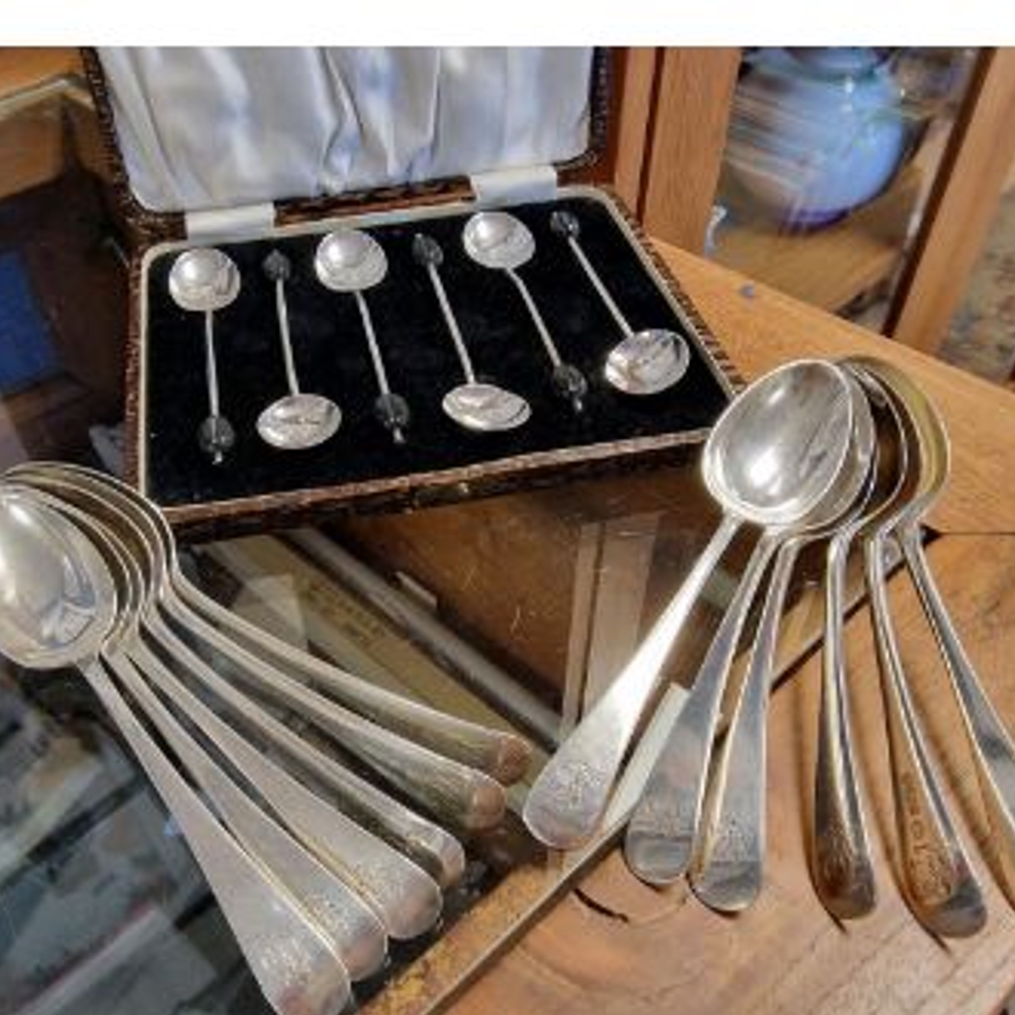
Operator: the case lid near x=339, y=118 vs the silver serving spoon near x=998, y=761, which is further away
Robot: case lid
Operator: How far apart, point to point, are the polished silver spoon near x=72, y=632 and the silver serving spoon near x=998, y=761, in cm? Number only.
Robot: 25
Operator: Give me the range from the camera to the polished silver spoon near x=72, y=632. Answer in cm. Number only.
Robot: 39
